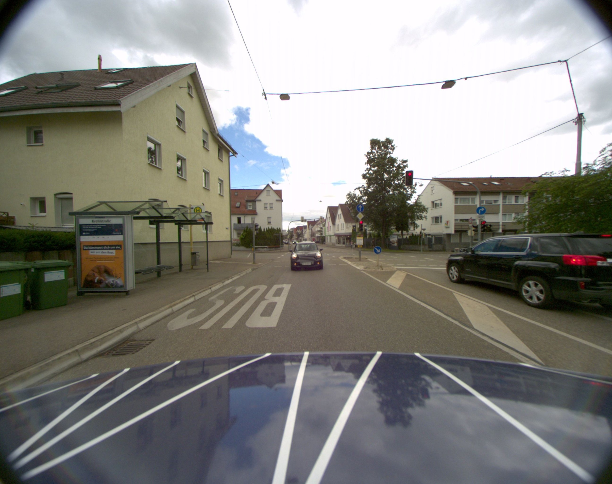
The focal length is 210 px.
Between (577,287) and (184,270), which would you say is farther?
(184,270)

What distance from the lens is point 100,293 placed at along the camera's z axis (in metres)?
5.67

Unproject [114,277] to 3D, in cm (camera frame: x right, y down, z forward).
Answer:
(-510, 87, 567)

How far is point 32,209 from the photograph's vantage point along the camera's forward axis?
9481mm

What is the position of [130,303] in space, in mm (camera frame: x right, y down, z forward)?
(-4649, 1555, 5641)

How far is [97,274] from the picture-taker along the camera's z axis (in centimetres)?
566

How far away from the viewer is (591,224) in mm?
11405

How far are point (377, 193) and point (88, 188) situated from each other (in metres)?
30.1

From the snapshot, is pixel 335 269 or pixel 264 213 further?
pixel 264 213

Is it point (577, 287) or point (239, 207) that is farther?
point (239, 207)

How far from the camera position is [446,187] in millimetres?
36401

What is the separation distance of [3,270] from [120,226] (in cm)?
217

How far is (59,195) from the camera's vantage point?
9.26 m

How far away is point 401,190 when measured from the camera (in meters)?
36.9

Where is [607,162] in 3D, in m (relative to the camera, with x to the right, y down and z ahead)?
(13.67, -3.72, 9.79)

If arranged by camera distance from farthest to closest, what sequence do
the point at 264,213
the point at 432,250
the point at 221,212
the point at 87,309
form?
the point at 264,213 → the point at 432,250 → the point at 221,212 → the point at 87,309

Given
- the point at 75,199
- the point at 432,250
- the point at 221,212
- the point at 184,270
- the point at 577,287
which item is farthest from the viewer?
the point at 432,250

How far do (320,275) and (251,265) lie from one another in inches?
267

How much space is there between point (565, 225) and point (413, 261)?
912 cm

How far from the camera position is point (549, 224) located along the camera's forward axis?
37.6 ft

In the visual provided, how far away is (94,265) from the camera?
5671mm

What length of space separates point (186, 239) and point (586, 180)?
20120 millimetres

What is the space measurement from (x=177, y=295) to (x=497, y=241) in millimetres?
47062
